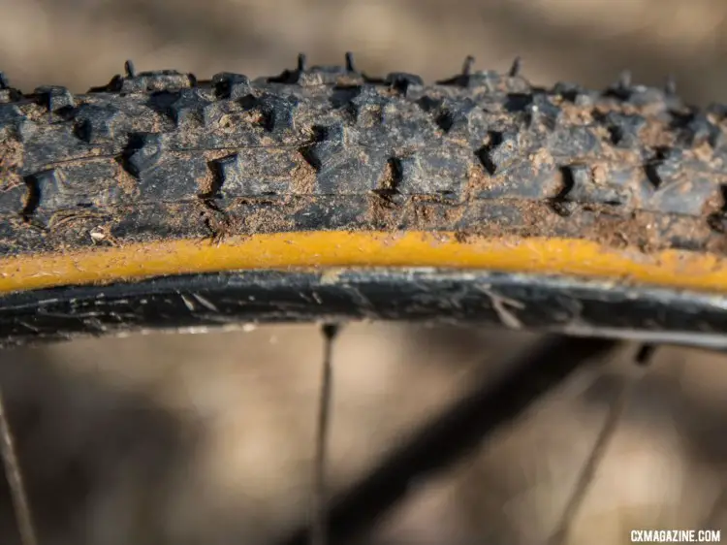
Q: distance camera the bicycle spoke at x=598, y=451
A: About 21.6 cm
